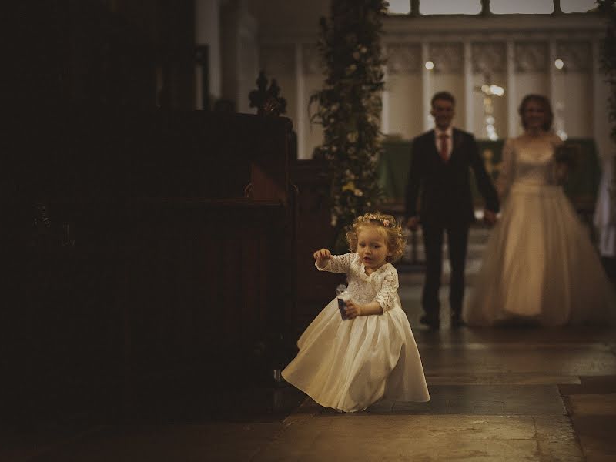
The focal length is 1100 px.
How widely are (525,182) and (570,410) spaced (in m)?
4.27

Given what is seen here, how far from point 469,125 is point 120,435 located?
1545 cm

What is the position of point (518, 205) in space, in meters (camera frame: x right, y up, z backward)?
(1.66, 0.20, -8.68)

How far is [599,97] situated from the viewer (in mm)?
18955

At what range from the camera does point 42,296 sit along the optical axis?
4.50 metres

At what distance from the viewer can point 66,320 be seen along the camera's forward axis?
15.0ft

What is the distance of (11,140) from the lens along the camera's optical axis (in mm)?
4828

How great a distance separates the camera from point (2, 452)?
3964 mm

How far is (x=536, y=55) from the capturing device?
63.0 ft

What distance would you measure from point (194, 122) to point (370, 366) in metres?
1.41

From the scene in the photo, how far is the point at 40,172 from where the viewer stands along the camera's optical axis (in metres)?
4.91

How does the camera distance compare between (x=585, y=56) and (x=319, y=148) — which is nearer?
(x=319, y=148)

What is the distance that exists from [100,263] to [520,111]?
16.4ft

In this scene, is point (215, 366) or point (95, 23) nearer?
point (215, 366)

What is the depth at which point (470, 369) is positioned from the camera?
5.93 m

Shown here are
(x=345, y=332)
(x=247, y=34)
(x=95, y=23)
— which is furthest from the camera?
(x=247, y=34)

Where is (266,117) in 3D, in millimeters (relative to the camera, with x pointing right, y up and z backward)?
(-202, 557, -5419)

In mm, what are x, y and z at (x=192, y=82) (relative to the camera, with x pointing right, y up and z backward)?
(-1565, 2026, -15020)

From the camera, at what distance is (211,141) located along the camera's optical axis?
529 centimetres

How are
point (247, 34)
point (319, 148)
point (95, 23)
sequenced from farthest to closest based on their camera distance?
point (247, 34)
point (95, 23)
point (319, 148)

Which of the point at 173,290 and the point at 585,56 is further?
the point at 585,56

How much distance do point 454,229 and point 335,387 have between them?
3532 millimetres

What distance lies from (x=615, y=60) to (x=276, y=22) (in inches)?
530
